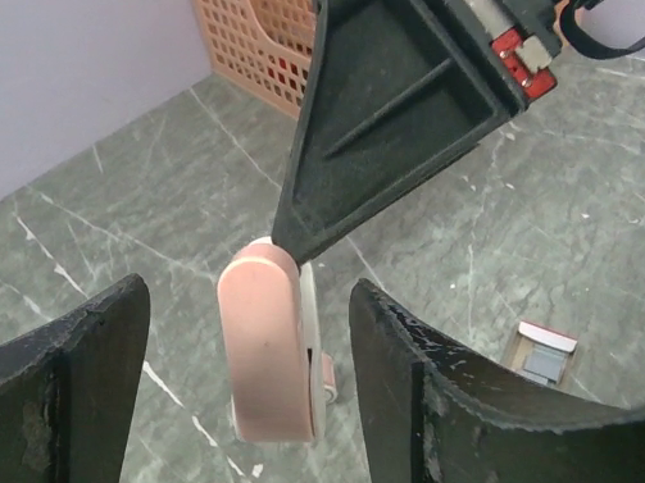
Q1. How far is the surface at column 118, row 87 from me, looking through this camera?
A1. 25.6 inches

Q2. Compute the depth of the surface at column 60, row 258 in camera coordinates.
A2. 20.5 inches

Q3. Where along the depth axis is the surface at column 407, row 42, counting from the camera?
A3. 6.9 inches

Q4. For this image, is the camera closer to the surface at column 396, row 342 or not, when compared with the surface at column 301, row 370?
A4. yes

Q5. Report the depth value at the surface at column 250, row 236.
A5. 20.1 inches

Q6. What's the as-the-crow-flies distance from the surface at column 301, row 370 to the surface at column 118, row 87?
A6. 23.2 inches

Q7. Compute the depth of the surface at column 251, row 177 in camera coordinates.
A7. 22.5 inches

